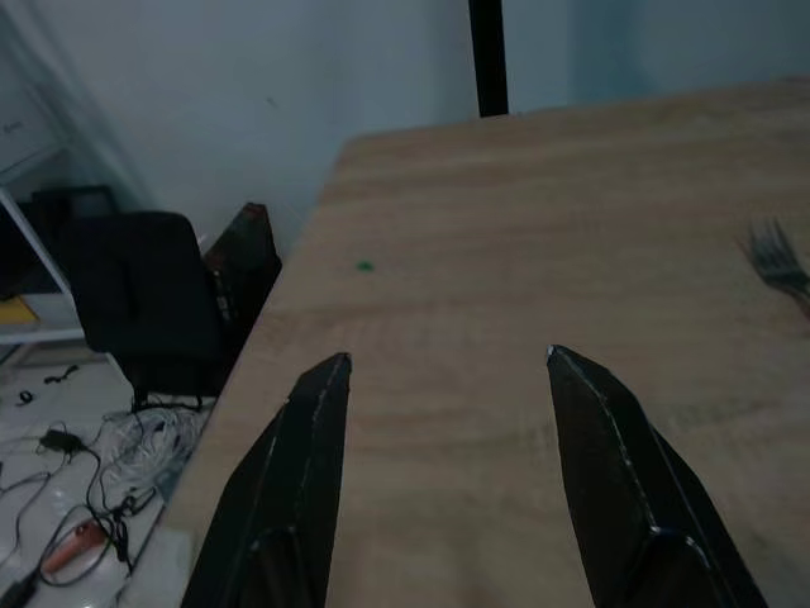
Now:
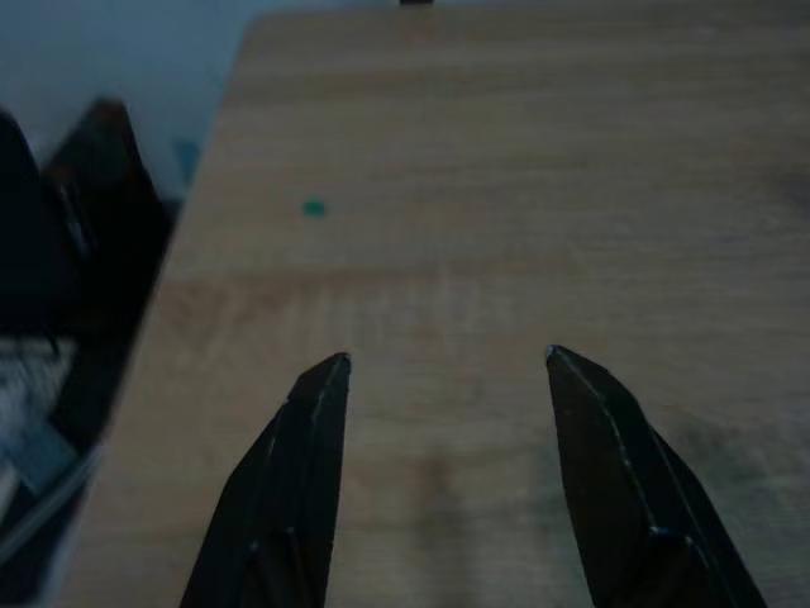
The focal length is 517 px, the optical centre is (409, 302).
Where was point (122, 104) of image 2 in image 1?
[264, 207]
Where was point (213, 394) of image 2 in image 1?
[280, 385]
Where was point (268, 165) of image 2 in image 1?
[341, 239]
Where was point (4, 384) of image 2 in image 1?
[161, 428]
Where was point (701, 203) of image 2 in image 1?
[663, 254]
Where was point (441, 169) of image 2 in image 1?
[463, 237]
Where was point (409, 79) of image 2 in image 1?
[453, 173]
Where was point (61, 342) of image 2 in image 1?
[204, 396]
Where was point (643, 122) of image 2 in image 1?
[632, 194]
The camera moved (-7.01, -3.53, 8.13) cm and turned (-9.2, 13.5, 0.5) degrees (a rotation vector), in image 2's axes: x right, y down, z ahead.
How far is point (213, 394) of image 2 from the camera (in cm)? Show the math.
In image 1: (280, 385)
Lens distortion: small
With the camera's turn undone = (280, 385) rotated by (9.2, -13.5, -0.5) degrees = (143, 306)
Shift in y = 306 − 394 = -88 px
Pixels from centre = 306 − 302 = 4 px
Depth = (focal length × move down − pixels from centre × move ahead) ÷ shift = (517 × (-3.53) − 4 × 8.13) ÷ (-88) = (-1825.01 − 32.52) ÷ (-88) = -1857.53 ÷ (-88) = 21.1 cm
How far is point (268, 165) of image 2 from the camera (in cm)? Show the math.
In image 1: (341, 239)
Lens distortion: small
With the camera's turn undone = (341, 239) rotated by (9.2, -13.5, -0.5) degrees = (205, 146)
Shift in x = 205 − 268 = -63 px
Pixels from centre = 205 − 409 = -204 px
Depth = (focal length × move right − pixels from centre × move ahead) ÷ shift = (517 × (-7.01) − (-204) × 8.13) ÷ (-63) = (-3624.17 − (-1658.52)) ÷ (-63) = -1965.65 ÷ (-63) = 31.2 cm
